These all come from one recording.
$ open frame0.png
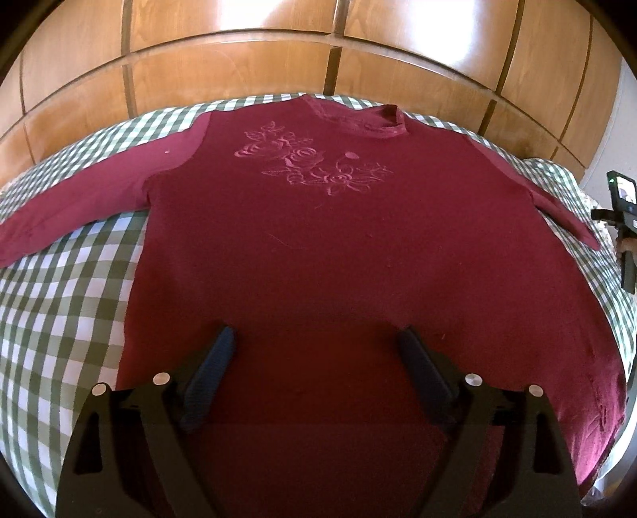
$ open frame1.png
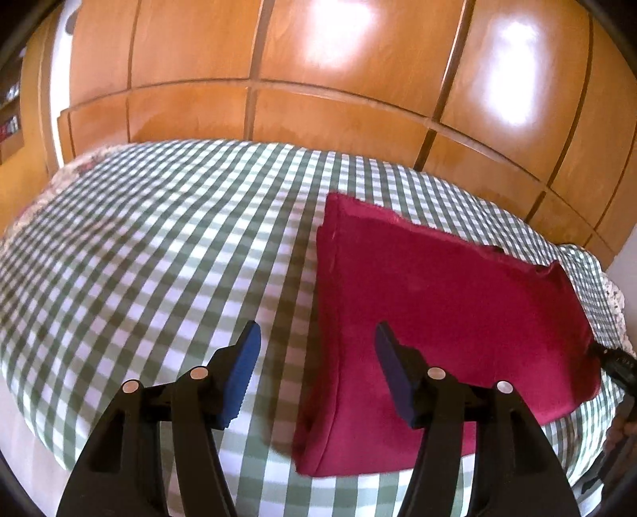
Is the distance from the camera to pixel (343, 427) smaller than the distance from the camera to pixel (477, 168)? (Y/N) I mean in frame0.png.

Y

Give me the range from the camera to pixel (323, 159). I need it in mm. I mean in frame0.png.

184 mm

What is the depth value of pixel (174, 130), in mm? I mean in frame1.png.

474 mm

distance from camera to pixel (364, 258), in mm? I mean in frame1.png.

210 mm

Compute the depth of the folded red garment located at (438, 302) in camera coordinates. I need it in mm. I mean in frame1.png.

188 mm

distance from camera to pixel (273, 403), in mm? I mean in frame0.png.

86 mm

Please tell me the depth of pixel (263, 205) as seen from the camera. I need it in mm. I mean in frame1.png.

313 mm

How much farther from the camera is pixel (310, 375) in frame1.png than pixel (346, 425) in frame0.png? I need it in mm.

86 mm

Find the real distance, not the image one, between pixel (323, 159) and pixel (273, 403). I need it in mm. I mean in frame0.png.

172 mm

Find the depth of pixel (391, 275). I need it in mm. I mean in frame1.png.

201 mm

